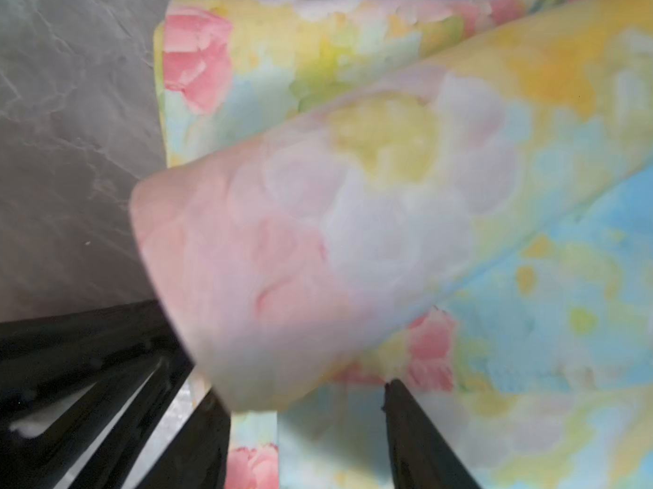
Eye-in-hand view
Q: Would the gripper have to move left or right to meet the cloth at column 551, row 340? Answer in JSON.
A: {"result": "right"}
